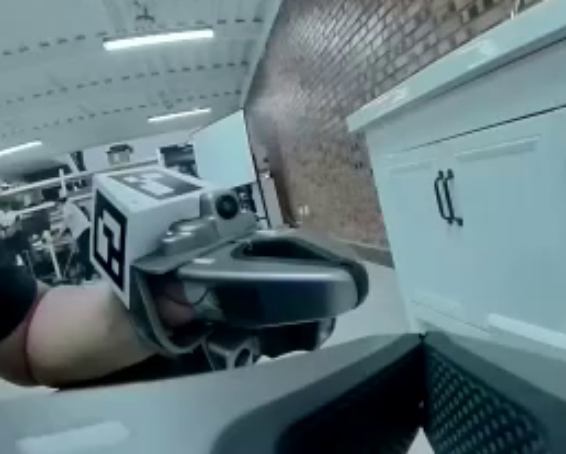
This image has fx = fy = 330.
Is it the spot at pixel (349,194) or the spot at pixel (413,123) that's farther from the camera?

The spot at pixel (349,194) sits farther back.

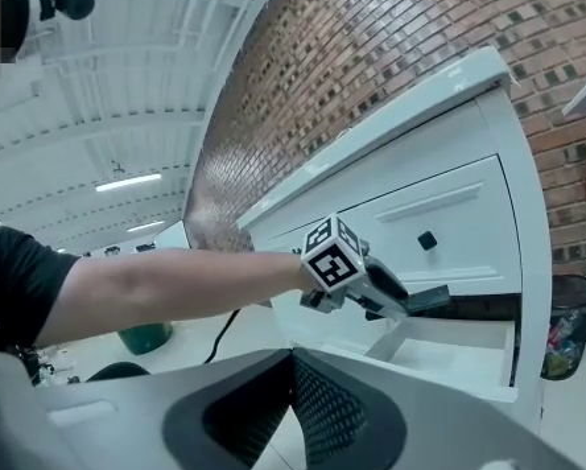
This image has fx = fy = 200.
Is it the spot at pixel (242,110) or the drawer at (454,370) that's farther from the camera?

The spot at pixel (242,110) sits farther back.

